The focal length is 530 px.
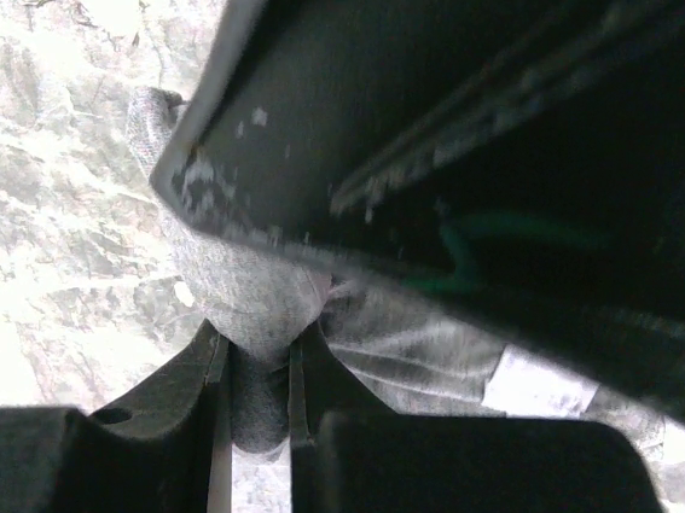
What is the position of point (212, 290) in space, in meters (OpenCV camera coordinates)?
(-0.028, 0.007, 0.109)

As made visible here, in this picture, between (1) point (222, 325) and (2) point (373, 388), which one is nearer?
(1) point (222, 325)

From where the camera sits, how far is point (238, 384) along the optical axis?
0.116 m

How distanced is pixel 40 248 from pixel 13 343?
0.125 feet

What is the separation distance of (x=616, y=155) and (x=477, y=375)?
0.101 meters

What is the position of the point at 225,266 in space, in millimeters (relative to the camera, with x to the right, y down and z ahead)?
(-24, 2, 104)

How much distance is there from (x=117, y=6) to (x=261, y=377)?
0.094 meters

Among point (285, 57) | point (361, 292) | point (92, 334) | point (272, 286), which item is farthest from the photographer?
point (92, 334)

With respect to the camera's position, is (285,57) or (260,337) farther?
(260,337)

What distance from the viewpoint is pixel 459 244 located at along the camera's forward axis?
62mm

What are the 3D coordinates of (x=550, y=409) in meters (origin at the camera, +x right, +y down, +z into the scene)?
(0.056, 0.042, 0.149)

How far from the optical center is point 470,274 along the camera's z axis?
64 millimetres

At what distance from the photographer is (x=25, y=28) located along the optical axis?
120 mm

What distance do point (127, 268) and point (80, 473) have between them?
0.120 metres

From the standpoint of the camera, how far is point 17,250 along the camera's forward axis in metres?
0.145

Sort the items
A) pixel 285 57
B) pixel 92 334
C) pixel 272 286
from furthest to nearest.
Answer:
pixel 92 334, pixel 272 286, pixel 285 57

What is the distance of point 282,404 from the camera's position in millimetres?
121

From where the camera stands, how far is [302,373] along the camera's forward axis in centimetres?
9.5

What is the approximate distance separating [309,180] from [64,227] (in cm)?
10.7

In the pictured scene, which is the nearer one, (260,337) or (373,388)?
(260,337)

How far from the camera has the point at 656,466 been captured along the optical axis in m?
0.187

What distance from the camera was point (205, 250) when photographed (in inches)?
4.08

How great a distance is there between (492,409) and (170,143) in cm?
11.4
